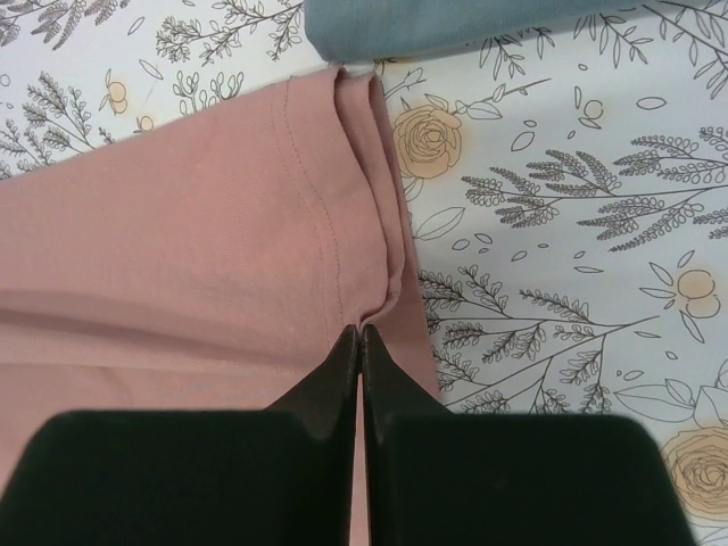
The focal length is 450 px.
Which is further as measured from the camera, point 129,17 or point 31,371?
point 31,371

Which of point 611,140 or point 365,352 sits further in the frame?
point 611,140

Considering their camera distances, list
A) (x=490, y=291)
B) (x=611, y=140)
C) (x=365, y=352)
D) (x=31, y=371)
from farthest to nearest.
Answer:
(x=31, y=371) > (x=490, y=291) > (x=611, y=140) > (x=365, y=352)

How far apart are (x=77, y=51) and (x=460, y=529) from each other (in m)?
0.250

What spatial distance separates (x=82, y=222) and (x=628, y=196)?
0.234 metres

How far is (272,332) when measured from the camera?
0.630 ft

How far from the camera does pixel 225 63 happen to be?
18.0 cm

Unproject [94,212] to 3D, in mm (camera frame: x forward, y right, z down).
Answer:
(211, -128, -31)

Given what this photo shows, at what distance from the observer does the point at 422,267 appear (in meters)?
0.175

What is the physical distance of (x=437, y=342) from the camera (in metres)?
0.180

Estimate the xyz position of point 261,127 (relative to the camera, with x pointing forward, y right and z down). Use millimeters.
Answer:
(177, -41, -60)

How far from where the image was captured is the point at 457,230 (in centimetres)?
16.8

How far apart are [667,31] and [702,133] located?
1.30 inches

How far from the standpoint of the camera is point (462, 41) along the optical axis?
0.467 feet

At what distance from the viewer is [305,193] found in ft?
0.579

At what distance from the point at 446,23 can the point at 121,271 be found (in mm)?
175

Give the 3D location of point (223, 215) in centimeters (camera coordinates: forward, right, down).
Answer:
(19.0, -6.0, -2.7)

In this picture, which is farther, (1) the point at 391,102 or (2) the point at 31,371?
(2) the point at 31,371

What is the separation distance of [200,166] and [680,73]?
0.580 ft

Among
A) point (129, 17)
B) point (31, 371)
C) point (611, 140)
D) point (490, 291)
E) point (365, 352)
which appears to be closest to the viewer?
point (365, 352)

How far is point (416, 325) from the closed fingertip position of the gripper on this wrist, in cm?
3.6

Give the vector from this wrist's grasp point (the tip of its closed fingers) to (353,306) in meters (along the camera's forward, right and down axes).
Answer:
(0.026, -0.003, -0.008)

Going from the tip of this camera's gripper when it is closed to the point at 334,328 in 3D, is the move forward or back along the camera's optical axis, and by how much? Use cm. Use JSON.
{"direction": "forward", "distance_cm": 3.2}

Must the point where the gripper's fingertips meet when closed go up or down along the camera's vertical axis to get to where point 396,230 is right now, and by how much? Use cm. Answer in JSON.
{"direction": "up", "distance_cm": 3.7}

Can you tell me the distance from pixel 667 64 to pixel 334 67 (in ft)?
0.356

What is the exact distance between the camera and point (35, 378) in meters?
0.244

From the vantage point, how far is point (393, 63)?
16.1 centimetres
